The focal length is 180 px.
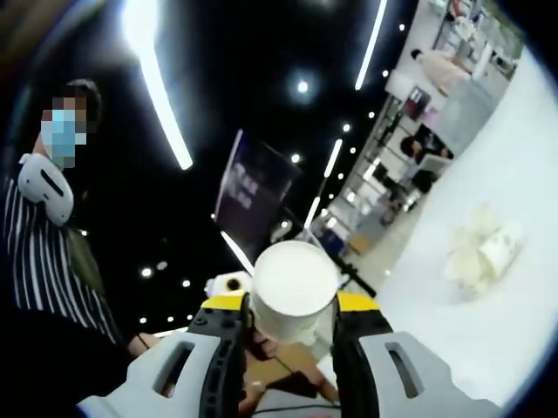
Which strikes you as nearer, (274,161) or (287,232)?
(274,161)

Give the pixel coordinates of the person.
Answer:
(39, 244)

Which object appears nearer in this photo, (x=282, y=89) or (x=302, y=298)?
(x=302, y=298)

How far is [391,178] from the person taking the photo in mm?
4821

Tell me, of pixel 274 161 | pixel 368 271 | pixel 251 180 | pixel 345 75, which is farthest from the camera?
pixel 368 271

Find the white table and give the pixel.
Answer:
(523,174)

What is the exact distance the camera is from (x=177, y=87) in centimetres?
144.7

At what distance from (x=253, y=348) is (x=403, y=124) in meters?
5.962

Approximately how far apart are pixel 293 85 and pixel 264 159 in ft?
8.491

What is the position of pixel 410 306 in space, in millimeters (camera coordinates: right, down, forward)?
(313, 245, 355)

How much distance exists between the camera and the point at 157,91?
3.204 ft

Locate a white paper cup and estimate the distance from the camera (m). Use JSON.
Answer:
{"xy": [295, 283], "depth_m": 0.101}

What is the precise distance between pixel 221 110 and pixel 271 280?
2.584 m

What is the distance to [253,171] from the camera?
0.754 metres

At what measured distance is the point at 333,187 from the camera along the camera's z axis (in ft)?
20.230

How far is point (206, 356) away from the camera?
44mm

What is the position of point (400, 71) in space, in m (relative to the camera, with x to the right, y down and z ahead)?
(2.916, -3.663, 3.085)

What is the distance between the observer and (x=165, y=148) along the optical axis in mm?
1897

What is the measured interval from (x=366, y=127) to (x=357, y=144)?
633 mm

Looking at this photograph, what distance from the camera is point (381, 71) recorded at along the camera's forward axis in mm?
3409
